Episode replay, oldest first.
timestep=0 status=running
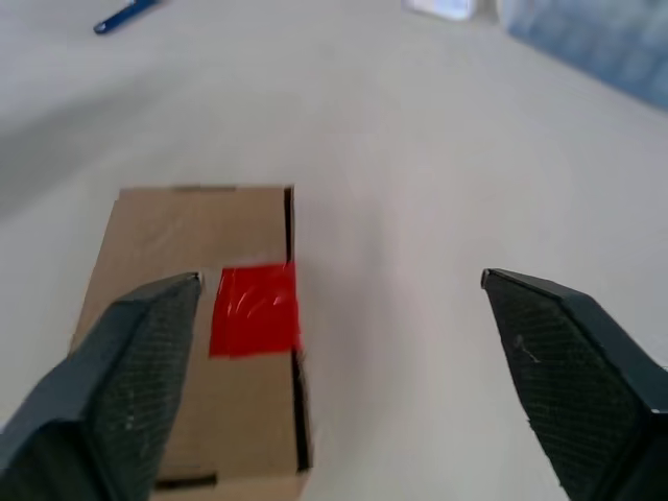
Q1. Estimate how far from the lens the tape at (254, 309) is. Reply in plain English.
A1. It's roughly 16.5 cm from the lens.

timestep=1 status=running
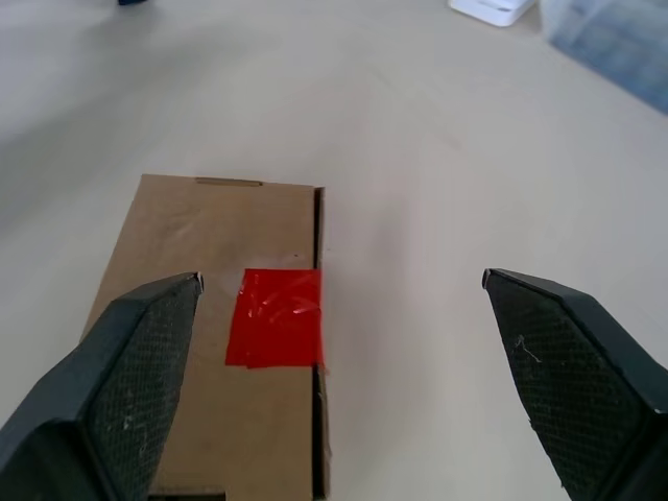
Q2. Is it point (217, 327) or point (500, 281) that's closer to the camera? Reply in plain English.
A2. That would be point (500, 281).

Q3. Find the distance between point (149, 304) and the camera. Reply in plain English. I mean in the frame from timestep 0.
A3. I'd estimate 7.3 cm.

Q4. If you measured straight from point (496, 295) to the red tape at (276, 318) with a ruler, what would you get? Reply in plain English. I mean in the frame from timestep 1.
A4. That's roughly 8.6 cm.

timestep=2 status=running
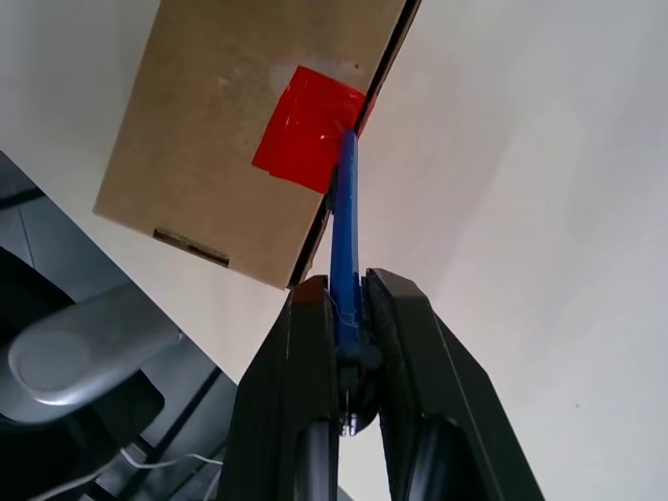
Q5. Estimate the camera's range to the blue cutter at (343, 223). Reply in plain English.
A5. Estimated at 10.0 cm.

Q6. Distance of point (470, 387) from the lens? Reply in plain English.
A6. It's 6.3 cm away.

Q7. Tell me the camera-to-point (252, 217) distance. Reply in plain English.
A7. It's 14.2 cm away.

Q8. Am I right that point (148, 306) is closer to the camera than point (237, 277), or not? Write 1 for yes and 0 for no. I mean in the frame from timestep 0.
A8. 1

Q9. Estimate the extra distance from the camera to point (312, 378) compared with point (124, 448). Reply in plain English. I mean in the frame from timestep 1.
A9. I'd say 8.2 cm.

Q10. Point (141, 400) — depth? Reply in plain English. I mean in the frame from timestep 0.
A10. The depth is 6.7 cm.

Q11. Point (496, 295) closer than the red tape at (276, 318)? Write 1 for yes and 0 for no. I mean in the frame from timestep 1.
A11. 1

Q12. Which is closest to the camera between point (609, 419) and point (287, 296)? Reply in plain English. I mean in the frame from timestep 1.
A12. Point (609, 419) sits closer.

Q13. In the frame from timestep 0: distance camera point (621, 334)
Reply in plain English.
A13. About 6.5 cm from the camera.

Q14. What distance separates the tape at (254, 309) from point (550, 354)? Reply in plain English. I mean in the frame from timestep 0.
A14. My estimate is 11.4 cm.

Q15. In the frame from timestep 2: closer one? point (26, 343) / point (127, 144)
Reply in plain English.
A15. Point (127, 144) is the nearer one.

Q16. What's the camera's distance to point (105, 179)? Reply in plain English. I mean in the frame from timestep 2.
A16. Approximately 14.1 cm.

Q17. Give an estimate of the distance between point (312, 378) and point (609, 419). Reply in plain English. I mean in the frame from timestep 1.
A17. Around 9.8 cm, point to point.

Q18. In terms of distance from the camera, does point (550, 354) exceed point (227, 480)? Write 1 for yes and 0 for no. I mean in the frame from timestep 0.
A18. 0

